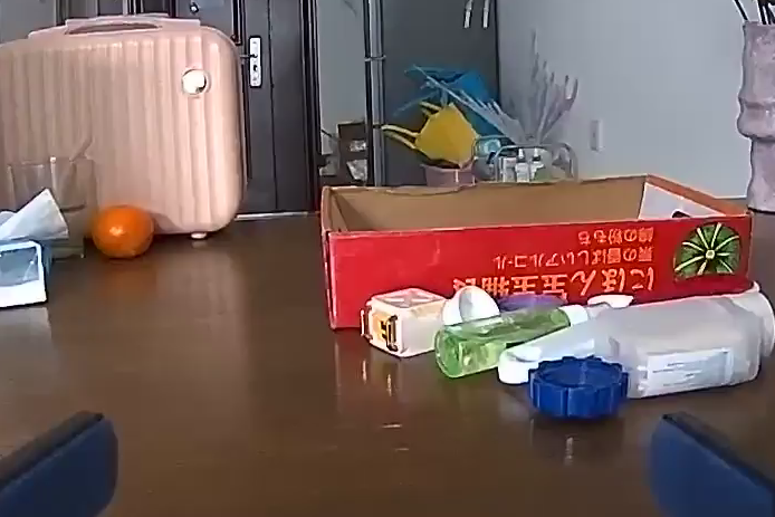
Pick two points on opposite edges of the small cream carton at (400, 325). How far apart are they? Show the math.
True span ≈ 4.6 cm
Edges: (393, 355), (410, 289)
Apparent span = √((410 - 393)² + (355 - 289)²) = 68 px
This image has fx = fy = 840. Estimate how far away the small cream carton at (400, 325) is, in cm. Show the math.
Depth = focal length · true span / apparent span = 840 · 4.6 / 68 = 56.8 cm
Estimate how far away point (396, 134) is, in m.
3.31
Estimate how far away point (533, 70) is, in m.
2.99
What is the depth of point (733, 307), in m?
0.47
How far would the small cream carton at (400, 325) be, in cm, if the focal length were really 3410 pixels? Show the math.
Depth = focal length · true span / apparent span = 3410 · 4.6 / 68 = 230.7 cm
